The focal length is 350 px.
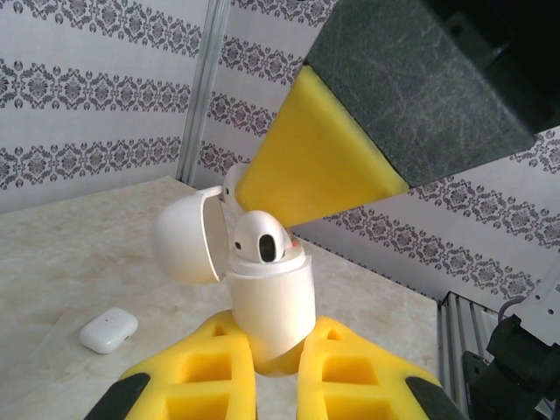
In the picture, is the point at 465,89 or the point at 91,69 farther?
the point at 91,69

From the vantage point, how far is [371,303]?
2.062ft

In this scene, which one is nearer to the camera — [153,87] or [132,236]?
[132,236]

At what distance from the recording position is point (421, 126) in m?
0.07

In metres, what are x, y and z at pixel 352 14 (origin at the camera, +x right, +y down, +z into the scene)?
(0.015, -0.039, 0.066)

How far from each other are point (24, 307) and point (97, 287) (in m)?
0.08

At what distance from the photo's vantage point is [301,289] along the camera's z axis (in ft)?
0.26

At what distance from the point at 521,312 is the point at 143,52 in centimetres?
77.4

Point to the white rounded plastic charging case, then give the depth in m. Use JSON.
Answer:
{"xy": [272, 298], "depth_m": 0.075}

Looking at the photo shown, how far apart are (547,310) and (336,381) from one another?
431 mm

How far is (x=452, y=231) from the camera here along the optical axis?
28.63 inches

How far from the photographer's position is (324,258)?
0.74 meters

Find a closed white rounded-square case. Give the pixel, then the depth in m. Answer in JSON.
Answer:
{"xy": [109, 329], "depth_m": 0.385}

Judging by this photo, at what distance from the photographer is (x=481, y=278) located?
725mm

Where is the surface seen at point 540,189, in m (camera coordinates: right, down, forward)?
(0.505, -0.044, 0.646)

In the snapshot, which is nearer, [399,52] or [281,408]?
[399,52]

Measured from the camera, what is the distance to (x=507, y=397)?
0.43m

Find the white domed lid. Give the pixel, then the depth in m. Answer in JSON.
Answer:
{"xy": [185, 239], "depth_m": 0.074}

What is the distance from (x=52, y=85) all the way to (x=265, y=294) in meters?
0.65

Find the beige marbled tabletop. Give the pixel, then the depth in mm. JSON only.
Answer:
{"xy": [71, 254], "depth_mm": 513}

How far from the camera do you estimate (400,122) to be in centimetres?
6.8

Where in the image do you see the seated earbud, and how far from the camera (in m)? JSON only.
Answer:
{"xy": [263, 241], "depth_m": 0.078}
